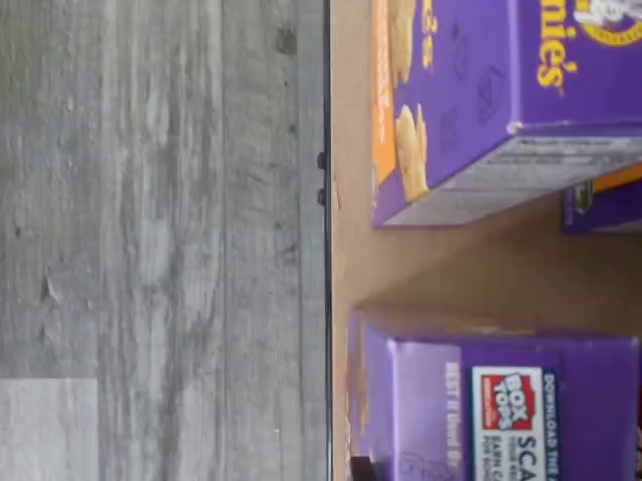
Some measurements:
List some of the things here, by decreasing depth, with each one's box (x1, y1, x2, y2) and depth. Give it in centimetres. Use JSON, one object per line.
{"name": "purple cracker box", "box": [563, 180, 642, 234], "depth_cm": 26.8}
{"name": "purple cracker box", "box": [372, 0, 642, 226], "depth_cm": 13.6}

